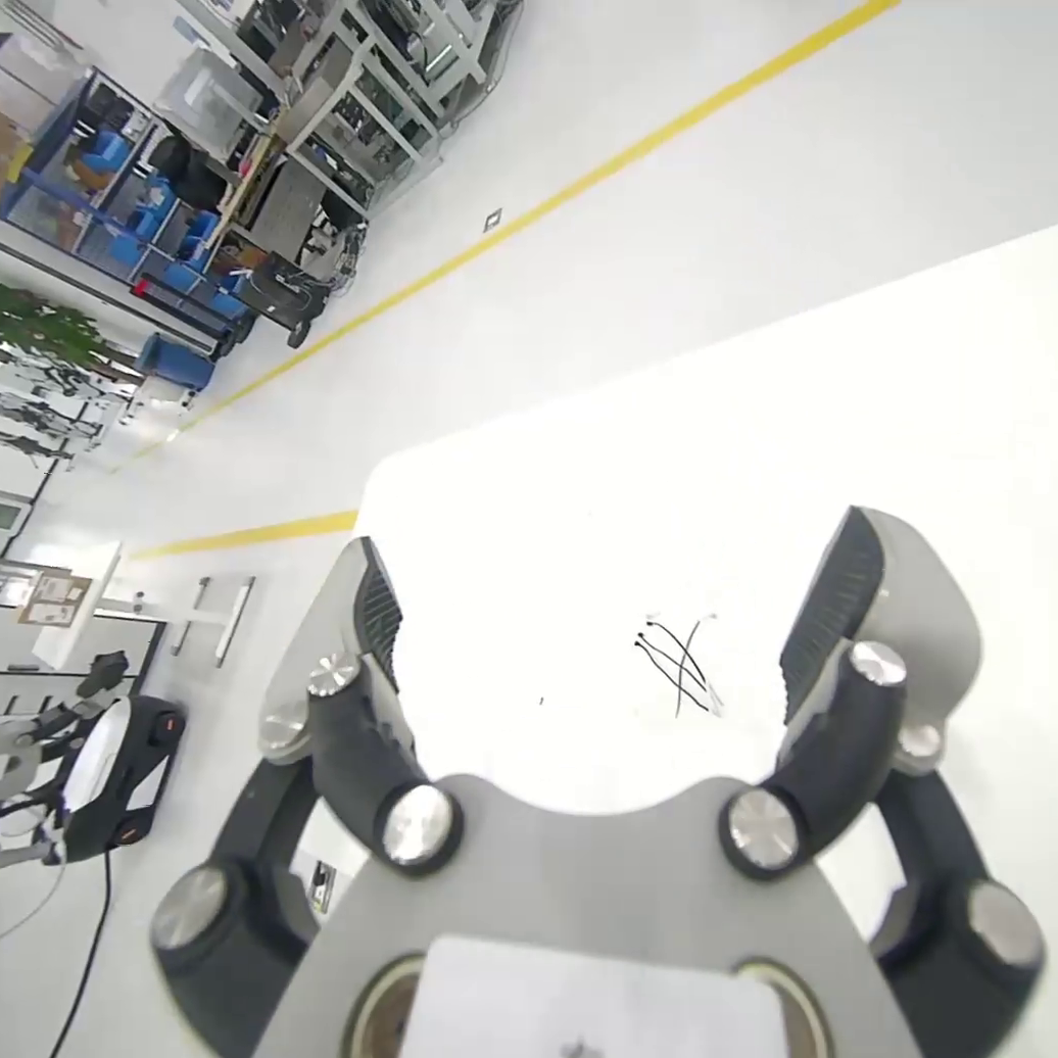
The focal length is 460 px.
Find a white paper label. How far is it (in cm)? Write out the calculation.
Location: (492, 1009)
Opposite edges: (414, 1007), (779, 1007)
Span in pixels = 779 - 414 = 365 px
Physical span ~ 3.5 cm
Depth = focal length * physical span / span in pixels = 460 * 3.5 / 365 = 4.4 cm
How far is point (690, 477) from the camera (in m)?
0.46
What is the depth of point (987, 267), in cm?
36.9
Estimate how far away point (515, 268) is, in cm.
217.5
